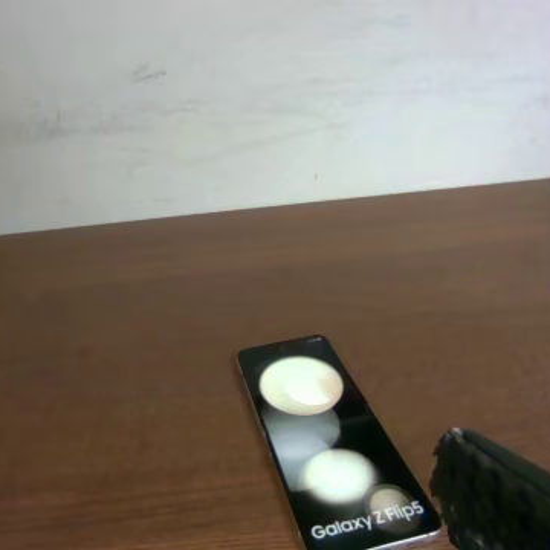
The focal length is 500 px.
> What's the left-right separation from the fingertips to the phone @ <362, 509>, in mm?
77 mm to the right
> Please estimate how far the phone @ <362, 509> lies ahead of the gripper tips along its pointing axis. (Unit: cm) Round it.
11 cm
